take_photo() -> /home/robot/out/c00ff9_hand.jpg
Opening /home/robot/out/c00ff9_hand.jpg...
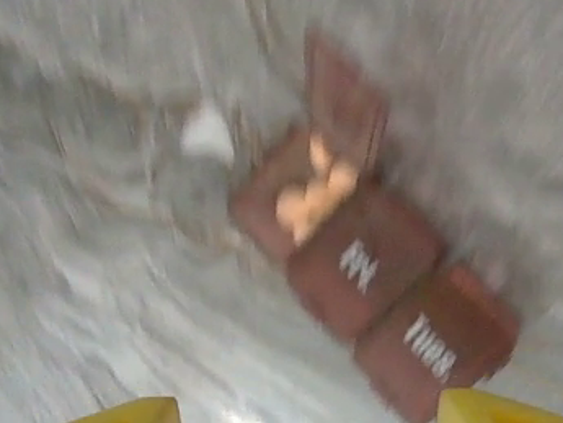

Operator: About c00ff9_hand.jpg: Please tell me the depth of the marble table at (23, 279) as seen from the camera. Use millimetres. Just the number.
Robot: 260
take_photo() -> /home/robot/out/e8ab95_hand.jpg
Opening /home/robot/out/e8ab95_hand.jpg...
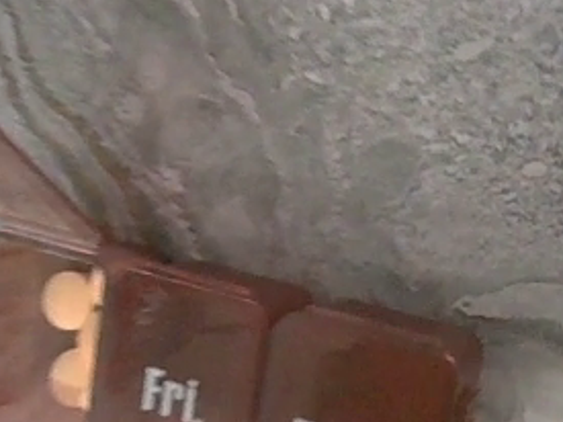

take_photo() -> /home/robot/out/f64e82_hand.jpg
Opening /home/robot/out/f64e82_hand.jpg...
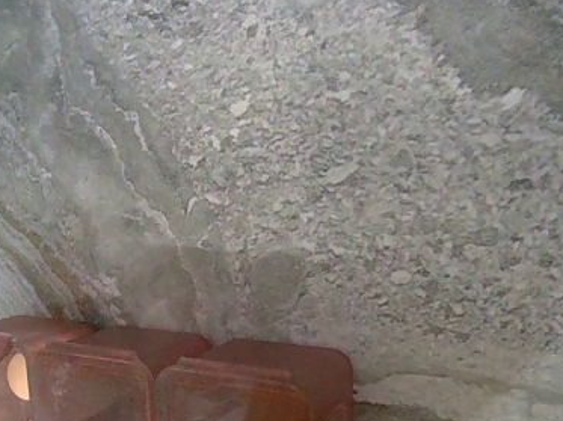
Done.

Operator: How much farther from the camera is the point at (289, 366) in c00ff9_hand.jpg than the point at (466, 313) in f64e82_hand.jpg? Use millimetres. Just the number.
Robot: 115
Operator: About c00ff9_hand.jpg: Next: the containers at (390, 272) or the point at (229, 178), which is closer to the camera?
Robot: containers at (390, 272)
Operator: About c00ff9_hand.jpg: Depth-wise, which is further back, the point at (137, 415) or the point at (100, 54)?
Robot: point at (100, 54)
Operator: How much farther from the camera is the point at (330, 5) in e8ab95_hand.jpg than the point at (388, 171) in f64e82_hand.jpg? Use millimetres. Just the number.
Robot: 34
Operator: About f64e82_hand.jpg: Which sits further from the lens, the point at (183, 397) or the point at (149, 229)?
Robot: point at (149, 229)
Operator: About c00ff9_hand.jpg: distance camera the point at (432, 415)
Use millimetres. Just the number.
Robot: 168
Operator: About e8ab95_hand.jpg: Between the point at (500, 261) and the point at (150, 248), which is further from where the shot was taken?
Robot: point at (150, 248)
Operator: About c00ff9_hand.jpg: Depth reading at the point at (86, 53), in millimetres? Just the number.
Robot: 242
